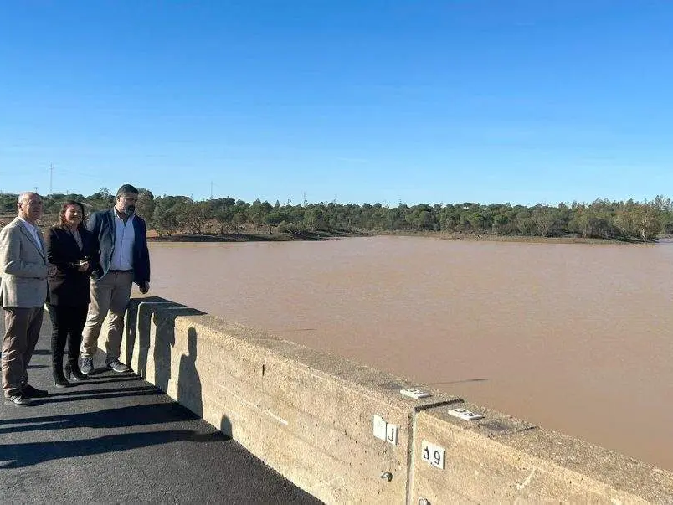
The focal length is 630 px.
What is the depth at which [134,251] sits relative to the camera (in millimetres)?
5494

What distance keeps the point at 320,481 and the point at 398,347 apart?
9667mm

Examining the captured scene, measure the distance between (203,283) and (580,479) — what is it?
23.6m

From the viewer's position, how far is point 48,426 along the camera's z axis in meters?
4.31

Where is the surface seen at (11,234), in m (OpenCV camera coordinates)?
(-2.37, -0.13, 4.59)

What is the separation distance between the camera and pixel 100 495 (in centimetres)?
339

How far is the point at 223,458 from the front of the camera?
3917 mm

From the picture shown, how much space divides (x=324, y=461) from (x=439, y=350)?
9721 millimetres

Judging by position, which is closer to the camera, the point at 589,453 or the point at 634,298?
the point at 589,453

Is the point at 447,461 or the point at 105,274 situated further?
the point at 105,274

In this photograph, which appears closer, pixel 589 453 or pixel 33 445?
pixel 589 453

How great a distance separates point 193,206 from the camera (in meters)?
58.9

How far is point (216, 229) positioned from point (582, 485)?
59511 millimetres

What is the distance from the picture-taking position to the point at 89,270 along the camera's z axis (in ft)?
16.9

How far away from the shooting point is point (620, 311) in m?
19.3

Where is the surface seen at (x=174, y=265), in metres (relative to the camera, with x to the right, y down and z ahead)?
(-8.57, 0.71, 33.33)

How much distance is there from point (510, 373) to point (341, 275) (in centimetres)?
1782

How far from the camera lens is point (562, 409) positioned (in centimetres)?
893

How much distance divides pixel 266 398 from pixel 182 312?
1.58m

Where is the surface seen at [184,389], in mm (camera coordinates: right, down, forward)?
(-1156, 1045, 4795)

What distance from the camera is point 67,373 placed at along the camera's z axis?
5376 mm

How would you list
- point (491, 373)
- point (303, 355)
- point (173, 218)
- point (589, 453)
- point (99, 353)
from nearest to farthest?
point (589, 453) → point (303, 355) → point (99, 353) → point (491, 373) → point (173, 218)

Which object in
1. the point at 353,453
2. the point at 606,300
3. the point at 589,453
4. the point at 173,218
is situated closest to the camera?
the point at 589,453
